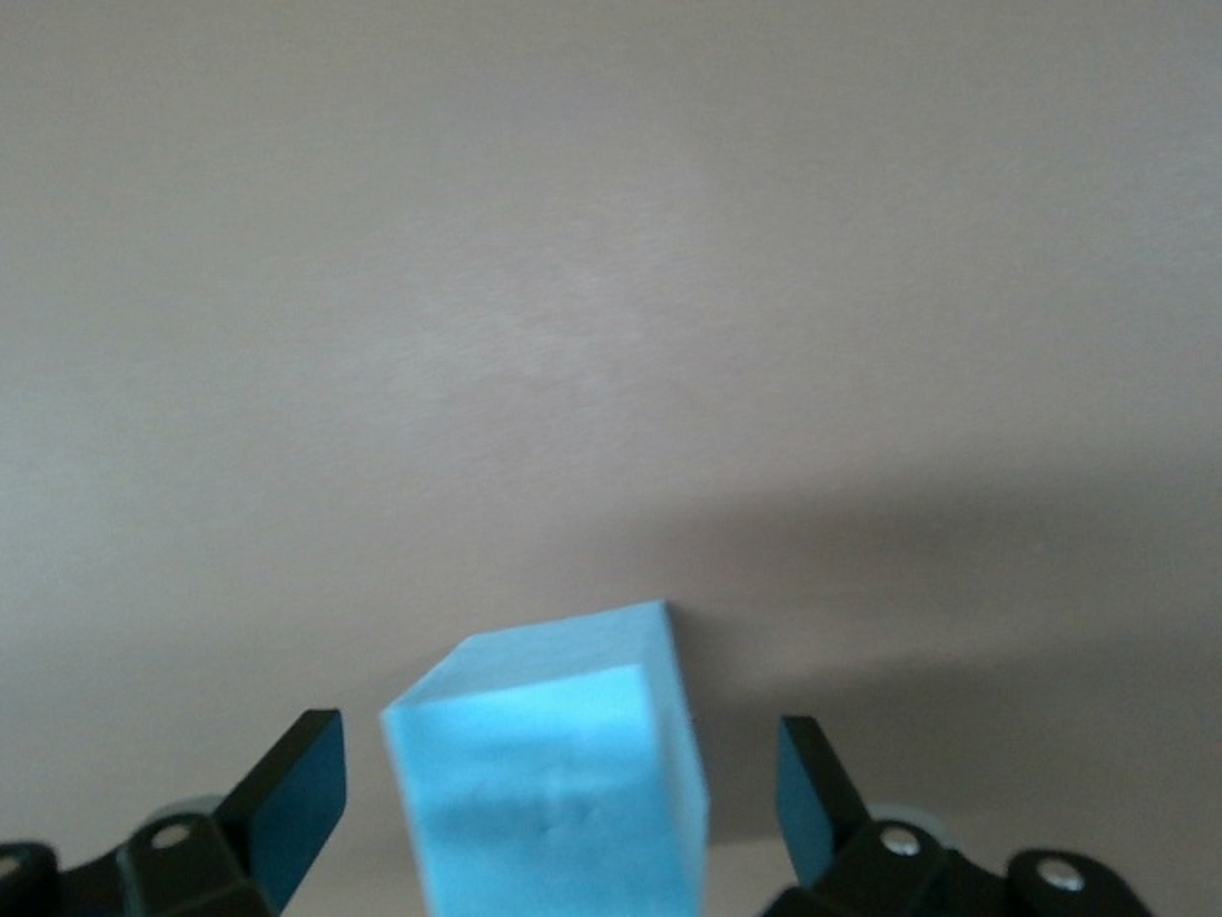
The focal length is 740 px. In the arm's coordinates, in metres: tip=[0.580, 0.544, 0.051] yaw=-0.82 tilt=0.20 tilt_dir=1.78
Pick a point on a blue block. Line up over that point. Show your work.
Blue block: pixel (545, 755)
Spot straight below the gripper: (567, 730)
Error right in the image: about 0.000 m
Error up in the image: about 0.001 m
Image right, in the arm's axes = (cos(yaw), sin(yaw)) = (cos(-0.82), sin(-0.82)) = (0.682, -0.731)
Image up, in the arm's axes = (-sin(yaw), cos(yaw)) = (0.731, 0.682)
Move = error right * image right + error up * image up = 0.000 * (0.682, -0.731) + 0.001 * (0.731, 0.682) = (0.001, 0.001) m
New position = tip + move = (0.580, 0.544) + (0.001, 0.001) = (0.581, 0.545) m
Length of the move = sqrt(0.001^2 + 0.001^2) = 0.001 m
Already lined up (within 0.02 m)? 0.001 < 0.02, so yes
